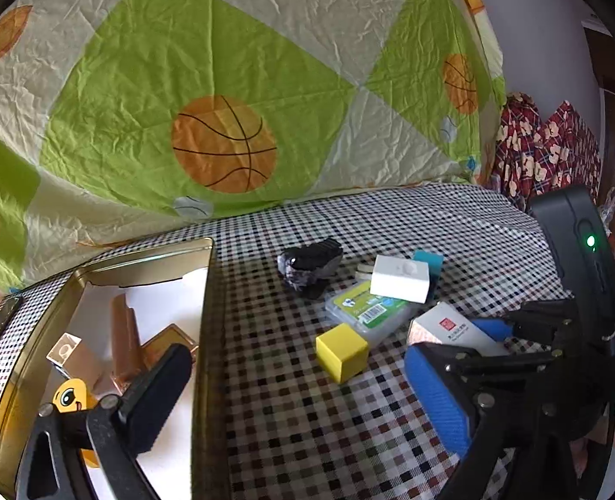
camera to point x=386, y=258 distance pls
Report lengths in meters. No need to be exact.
Depth: 0.22 m.
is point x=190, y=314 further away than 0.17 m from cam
yes
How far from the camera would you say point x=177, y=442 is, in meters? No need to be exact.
Maybe 0.12 m.
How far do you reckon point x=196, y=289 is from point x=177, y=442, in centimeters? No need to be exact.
Roughly 17 cm.
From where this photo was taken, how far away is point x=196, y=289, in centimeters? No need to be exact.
Somewhere near 26 cm.
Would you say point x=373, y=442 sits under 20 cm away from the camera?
yes
